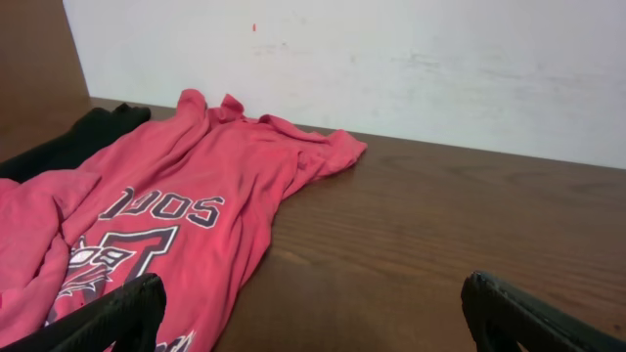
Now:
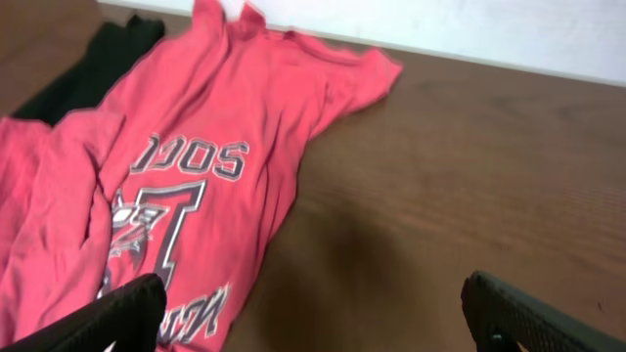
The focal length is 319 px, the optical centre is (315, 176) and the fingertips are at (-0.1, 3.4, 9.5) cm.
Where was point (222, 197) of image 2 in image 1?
[194, 242]
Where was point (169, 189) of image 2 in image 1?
[138, 233]
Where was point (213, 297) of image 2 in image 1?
[175, 345]
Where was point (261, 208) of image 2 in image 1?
[234, 254]
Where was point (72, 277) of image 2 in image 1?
[9, 315]
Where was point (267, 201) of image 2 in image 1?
[240, 248]
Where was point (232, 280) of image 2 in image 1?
[198, 326]
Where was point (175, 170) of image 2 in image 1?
[147, 216]
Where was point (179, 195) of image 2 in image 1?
[148, 239]
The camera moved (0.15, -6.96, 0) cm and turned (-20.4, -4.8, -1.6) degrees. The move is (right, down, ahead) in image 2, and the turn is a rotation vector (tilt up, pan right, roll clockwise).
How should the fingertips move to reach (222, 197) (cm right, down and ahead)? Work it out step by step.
Same point in image 1: (194, 242)
Lens distortion: small
Corrected for the turn = (194, 242) rotated by (20.4, 4.8, 1.6) degrees = (225, 124)
Parallax in y = 124 - 197 = -73 px
Pixels from centre = 124 - 176 = -52 px
Depth = (focal length × move down - pixels from centre × move ahead) / parallax = (319 × (-6.96) - (-52) × 0) / (-73) = (-2220.24 - 0) / (-73) = -2220.24 / (-73) = 30.4 cm
Right of the camera = (x - centre x) × depth / focal length = (222 - 315) × 30.4 / 319 = -8.9 cm
Down from the camera = (y - centre y) × depth / focal length = (197 - 176) × 30.4 / 319 = 2.0 cm
Offset = (right, down, depth) - fingertips = (-8.9, 2.0, 30.4) - (-0.1, 3.4, 9.5) = (-8.8, -1.4, 20.9) cm
Is that point where the fingertips would close? no
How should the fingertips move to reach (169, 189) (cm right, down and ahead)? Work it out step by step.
Same point in image 1: (138, 233)
Lens distortion: small
Corrected for the turn = (138, 233) rotated by (20.4, 4.8, 1.6) degrees = (171, 114)
Parallax in y = 114 - 189 = -75 px
Pixels from centre = 114 - 176 = -62 px
Depth = (focal length × move down - pixels from centre × move ahead) / parallax = (319 × (-6.96) - (-62) × 0) / (-75) = (-2220.24 - 0) / (-75) = -2220.24 / (-75) = 29.6 cm
Right of the camera = (x - centre x) × depth / focal length = (169 - 315) × 29.6 / 319 = -13.5 cm
Down from the camera = (y - centre y) × depth / focal length = (189 - 176) × 29.6 / 319 = 1.2 cm
Offset = (right, down, depth) - fingertips = (-13.5, 1.2, 29.6) - (-0.1, 3.4, 9.5) = (-13.4, -2.2, 20.1) cm
Is that point where the fingertips would close? no
